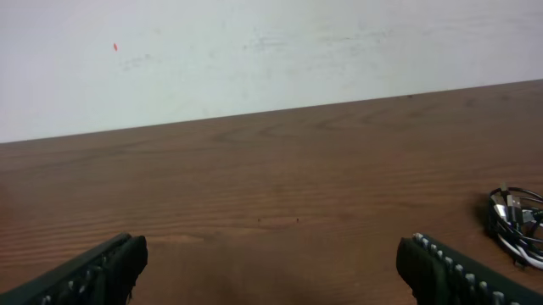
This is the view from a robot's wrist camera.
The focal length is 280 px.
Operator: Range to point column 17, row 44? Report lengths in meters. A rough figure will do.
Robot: approximately 0.50 m
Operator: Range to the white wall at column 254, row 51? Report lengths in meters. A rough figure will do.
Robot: approximately 0.56 m
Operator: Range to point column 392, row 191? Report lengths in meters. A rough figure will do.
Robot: approximately 0.37 m
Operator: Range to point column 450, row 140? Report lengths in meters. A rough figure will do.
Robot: approximately 0.46 m
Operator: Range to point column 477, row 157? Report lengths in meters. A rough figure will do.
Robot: approximately 0.42 m
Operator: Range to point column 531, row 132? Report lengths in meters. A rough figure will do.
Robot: approximately 0.47 m
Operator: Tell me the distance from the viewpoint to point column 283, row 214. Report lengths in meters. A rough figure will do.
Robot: approximately 0.34 m
